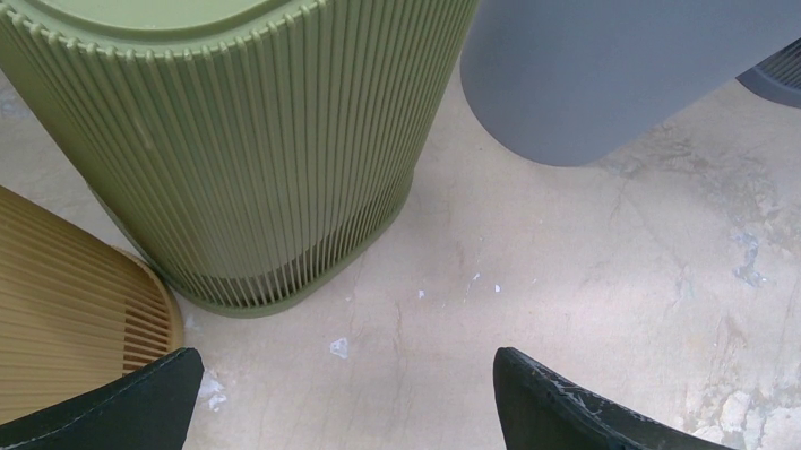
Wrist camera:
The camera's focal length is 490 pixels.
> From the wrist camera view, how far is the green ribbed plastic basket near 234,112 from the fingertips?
8.2 cm.
